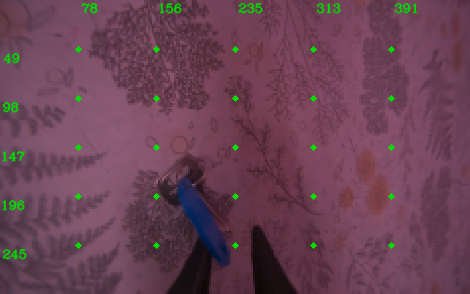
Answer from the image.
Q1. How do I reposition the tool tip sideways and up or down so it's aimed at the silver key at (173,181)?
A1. 3.1 cm to the left / 2.9 cm up.

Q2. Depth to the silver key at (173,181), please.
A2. 9.1 cm.

